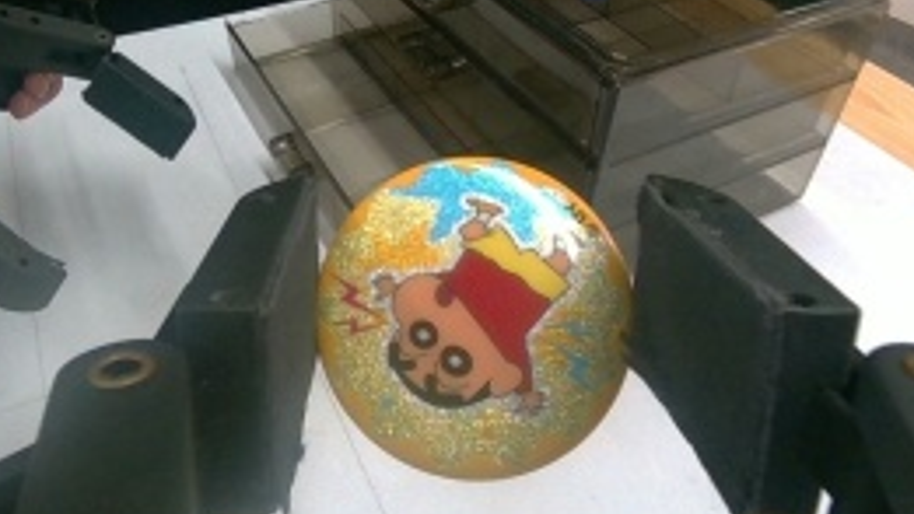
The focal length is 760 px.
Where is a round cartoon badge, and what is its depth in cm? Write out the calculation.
Pixel: (471, 323)
Opposite edges: (474, 159), (474, 477)
Size in pixels = 477 - 159 = 318 px
Physical size ≈ 3.6 cm
Depth = focal length · physical size / size in pixels = 760 · 3.6 / 318 = 8.6 cm
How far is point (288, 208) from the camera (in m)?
0.091
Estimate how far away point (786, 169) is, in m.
0.319
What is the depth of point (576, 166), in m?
0.265
